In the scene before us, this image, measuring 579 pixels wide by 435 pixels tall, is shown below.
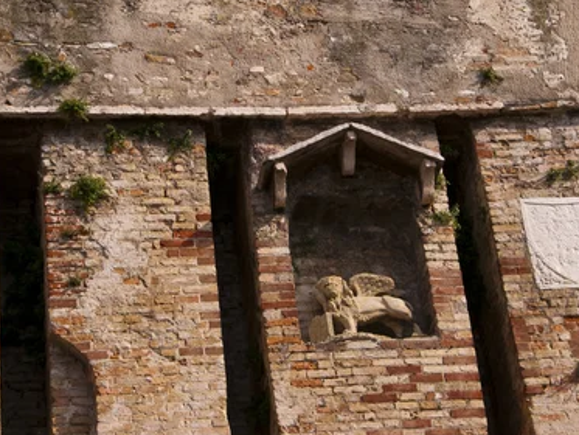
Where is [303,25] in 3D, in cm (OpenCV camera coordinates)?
(9, -129, 1138)

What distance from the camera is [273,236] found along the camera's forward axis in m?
10.6

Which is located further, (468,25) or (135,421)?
(468,25)

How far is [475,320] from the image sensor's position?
36.4 feet

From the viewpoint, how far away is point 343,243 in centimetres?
1108

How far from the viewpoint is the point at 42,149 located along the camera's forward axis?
35.2 ft

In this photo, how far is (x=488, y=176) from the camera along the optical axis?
11031 millimetres

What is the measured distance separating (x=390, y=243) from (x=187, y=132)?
1510mm

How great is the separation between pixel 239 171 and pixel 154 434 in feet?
6.87

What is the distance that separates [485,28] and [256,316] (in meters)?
2.63

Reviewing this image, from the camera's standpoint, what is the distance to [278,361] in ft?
33.4

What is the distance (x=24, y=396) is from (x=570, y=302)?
11.4 ft

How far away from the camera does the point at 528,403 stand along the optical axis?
1023 centimetres

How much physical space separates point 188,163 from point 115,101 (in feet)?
2.03

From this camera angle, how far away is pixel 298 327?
10371 millimetres

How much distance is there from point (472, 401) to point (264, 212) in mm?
1787

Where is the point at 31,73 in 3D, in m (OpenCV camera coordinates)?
(-1.65, -0.92, 10.86)

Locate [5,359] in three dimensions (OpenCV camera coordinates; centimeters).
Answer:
(-179, 89, 1066)

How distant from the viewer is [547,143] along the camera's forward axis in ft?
36.8
